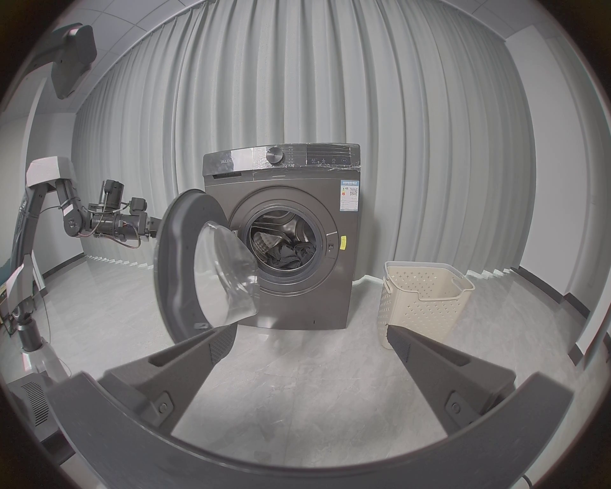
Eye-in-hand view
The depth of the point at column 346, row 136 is 932 mm.
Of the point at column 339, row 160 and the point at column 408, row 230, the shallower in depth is the point at column 339, row 160.
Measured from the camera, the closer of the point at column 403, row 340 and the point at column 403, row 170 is the point at column 403, row 340.
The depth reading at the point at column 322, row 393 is 483 mm.
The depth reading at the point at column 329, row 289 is 695 mm.
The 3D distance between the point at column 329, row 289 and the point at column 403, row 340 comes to 630 mm.
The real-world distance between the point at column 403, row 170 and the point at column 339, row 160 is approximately 697 mm.
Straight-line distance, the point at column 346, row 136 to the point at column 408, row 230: 769 mm.
